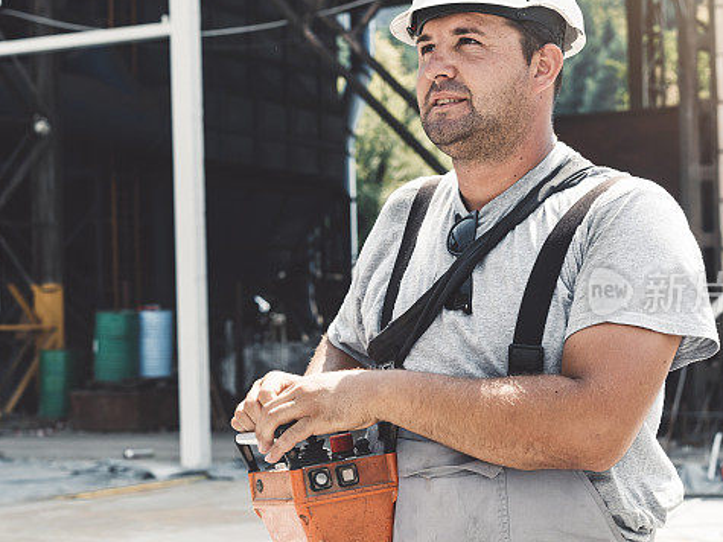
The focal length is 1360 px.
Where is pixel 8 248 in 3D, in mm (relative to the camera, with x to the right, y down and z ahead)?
(-4885, -306, 18620)

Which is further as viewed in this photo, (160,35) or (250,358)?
(250,358)

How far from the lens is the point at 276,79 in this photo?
25109 millimetres

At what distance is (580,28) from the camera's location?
7.36 feet

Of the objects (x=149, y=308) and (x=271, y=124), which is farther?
(x=271, y=124)

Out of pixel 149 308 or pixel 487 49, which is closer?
pixel 487 49

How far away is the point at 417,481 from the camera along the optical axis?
2074 millimetres

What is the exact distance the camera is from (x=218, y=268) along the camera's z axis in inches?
929

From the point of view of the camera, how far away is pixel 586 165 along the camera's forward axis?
217 centimetres

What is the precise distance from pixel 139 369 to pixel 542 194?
695 inches

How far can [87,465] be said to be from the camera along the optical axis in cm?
1390

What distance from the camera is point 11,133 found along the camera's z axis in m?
20.3

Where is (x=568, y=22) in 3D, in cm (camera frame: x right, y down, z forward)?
(33, -40, 220)

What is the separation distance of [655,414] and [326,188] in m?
24.2

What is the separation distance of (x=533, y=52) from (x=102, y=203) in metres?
20.9

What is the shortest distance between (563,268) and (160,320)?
17165 millimetres

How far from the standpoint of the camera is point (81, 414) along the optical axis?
18450mm

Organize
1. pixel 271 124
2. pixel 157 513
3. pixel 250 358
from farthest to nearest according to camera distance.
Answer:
pixel 271 124
pixel 250 358
pixel 157 513

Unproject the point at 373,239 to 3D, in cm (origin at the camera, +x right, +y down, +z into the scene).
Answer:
(2, -5, 239)

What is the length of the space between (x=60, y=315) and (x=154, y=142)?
134 inches

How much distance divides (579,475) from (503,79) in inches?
24.0

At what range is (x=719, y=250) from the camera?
576 inches

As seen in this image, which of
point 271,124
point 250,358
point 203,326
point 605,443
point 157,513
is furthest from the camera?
point 271,124
